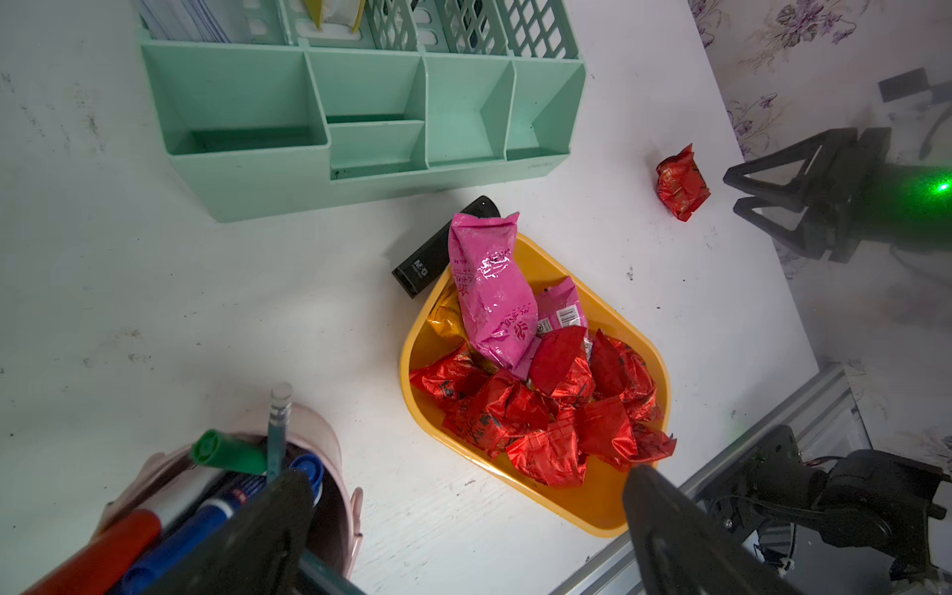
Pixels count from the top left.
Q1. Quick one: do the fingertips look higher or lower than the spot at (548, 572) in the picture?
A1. higher

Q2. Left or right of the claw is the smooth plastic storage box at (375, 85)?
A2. left

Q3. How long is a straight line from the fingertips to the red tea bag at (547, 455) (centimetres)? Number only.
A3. 17.2

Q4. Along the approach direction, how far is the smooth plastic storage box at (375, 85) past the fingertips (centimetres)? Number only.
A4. 23.6

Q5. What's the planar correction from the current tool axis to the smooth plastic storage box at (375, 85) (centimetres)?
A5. left 7.4, then up 10.6

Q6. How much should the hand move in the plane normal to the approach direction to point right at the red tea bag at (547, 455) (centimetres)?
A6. right 5.6, then down 12.3

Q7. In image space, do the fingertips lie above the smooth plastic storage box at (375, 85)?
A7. no

